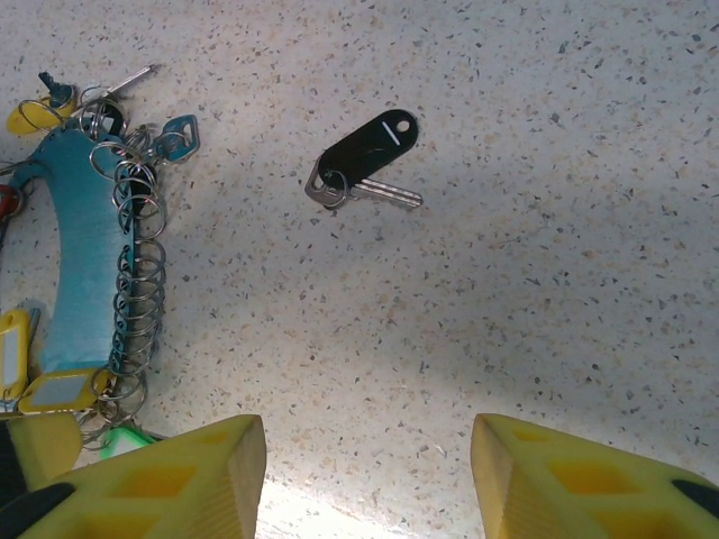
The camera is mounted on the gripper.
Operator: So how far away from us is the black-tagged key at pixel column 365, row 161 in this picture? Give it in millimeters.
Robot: 194 millimeters
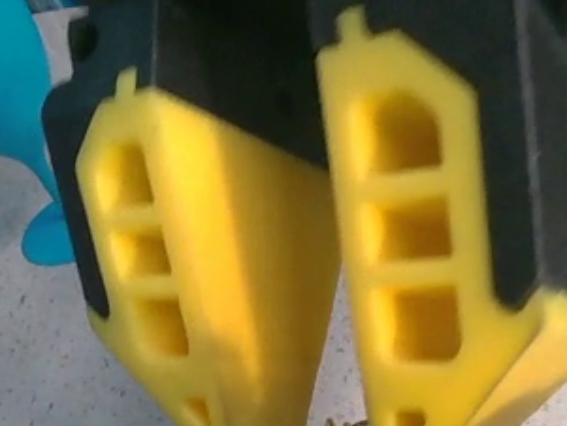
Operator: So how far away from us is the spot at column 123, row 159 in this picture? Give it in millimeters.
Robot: 114 millimeters
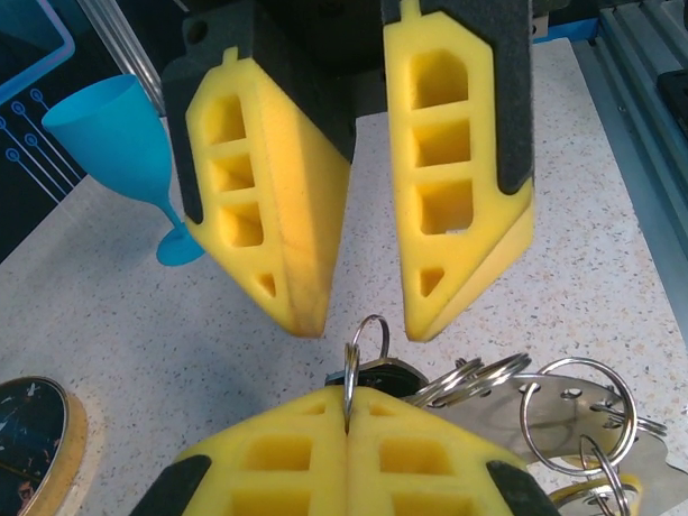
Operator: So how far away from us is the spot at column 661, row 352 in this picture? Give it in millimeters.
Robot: 249 millimeters
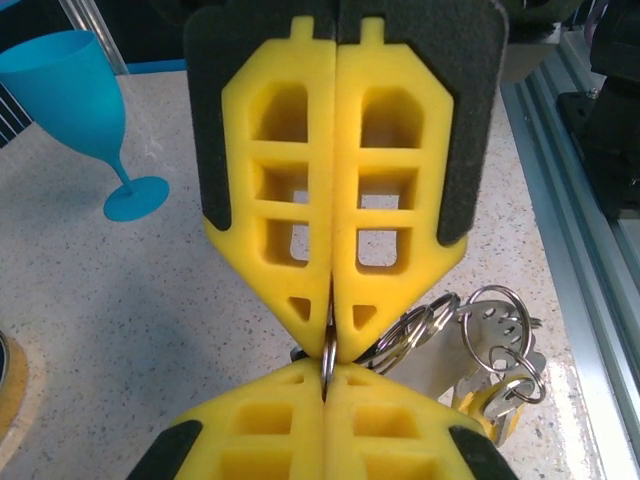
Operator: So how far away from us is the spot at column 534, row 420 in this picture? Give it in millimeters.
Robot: 232 millimeters
